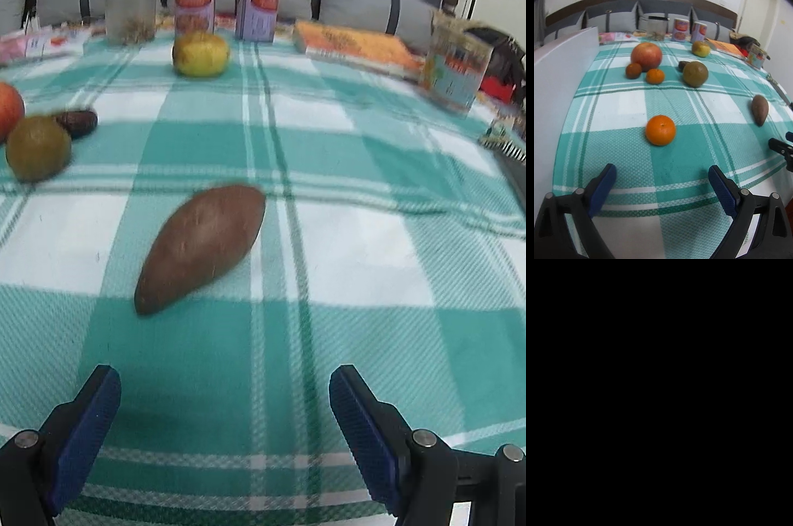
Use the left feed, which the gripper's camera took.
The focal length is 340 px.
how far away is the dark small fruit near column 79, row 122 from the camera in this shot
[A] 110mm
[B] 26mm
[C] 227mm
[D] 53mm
C
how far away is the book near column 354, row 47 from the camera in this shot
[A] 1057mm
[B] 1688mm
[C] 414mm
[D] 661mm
C
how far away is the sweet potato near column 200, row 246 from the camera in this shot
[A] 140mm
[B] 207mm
A
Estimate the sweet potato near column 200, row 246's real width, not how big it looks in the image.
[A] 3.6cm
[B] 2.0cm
A
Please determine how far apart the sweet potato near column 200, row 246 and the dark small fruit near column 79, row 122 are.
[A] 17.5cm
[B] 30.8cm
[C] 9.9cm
A
